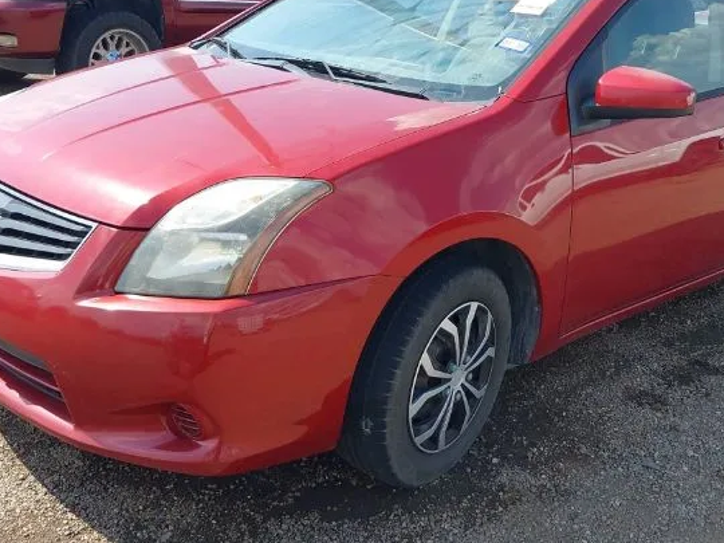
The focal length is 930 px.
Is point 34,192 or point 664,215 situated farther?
point 664,215

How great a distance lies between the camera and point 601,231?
124 inches

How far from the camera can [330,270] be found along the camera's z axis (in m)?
2.38

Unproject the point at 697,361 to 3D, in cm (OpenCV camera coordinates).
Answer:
(142, 38, 388)

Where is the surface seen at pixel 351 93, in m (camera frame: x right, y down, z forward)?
(-0.03, -0.57, 2.96)

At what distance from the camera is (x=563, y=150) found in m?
2.95

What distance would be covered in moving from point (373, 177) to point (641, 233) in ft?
4.32

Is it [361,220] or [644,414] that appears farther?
[644,414]

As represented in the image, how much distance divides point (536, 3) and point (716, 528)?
184cm

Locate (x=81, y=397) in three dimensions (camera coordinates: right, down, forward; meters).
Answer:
(-0.71, 0.32, 2.41)

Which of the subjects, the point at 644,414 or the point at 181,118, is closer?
the point at 181,118

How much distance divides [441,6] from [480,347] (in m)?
1.33

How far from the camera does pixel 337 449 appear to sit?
8.93 feet

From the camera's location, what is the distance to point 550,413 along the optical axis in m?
3.35

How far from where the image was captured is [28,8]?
6.84 metres

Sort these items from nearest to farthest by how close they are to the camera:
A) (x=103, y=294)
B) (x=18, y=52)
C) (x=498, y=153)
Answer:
(x=103, y=294)
(x=498, y=153)
(x=18, y=52)

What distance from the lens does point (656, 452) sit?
125 inches

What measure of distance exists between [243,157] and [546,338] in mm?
1267

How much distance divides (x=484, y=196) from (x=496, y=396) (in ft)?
2.51

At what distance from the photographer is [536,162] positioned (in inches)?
113

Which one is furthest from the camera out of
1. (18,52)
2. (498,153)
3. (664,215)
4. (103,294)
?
(18,52)

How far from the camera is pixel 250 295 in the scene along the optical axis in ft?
7.54

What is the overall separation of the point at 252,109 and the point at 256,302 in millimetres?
803
